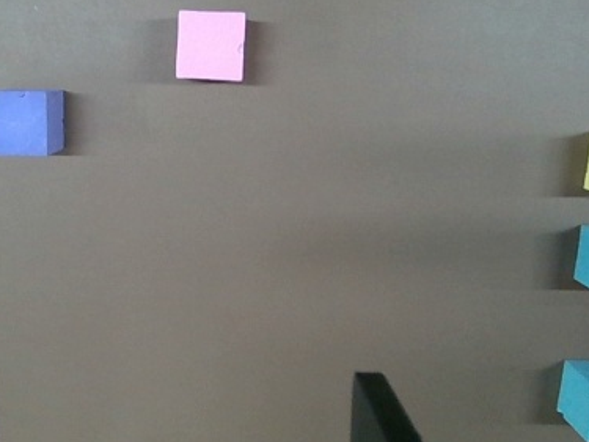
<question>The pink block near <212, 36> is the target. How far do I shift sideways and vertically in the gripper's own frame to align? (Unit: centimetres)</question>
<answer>right: 1.0 cm, up: 14.9 cm</answer>
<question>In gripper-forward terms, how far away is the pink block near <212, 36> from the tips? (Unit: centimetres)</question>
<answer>39.0 cm</answer>
